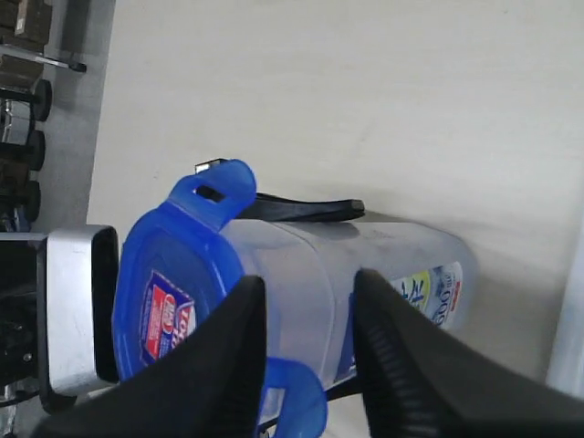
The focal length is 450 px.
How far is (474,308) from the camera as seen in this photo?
0.245 m

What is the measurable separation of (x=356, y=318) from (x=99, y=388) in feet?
0.526

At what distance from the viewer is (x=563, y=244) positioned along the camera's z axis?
216 mm

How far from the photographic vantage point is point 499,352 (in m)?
0.235

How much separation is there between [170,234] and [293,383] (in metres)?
0.063

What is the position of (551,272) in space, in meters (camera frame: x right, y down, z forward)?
(0.126, 0.035, 0.220)

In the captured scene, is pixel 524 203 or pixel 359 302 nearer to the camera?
pixel 359 302

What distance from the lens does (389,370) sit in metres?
0.081

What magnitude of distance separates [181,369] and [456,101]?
0.766 ft

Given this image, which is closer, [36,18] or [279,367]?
[279,367]

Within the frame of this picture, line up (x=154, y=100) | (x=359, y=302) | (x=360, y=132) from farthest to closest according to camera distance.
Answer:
(x=154, y=100) → (x=360, y=132) → (x=359, y=302)

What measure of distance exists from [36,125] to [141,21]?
2853mm

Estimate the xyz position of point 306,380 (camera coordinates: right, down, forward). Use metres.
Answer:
(0.004, 0.053, 0.132)

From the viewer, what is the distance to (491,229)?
0.790 feet

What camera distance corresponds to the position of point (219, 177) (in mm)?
151

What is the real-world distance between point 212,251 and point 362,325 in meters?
0.055

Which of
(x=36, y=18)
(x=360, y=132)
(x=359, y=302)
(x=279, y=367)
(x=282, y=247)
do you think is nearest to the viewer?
(x=359, y=302)

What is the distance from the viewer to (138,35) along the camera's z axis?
549 millimetres

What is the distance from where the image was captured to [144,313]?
0.169 metres

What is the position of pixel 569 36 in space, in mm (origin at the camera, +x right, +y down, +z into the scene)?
(135, -80, 220)

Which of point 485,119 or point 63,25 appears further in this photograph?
point 63,25

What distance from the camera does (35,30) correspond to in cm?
269.4

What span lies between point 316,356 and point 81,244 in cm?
13.1
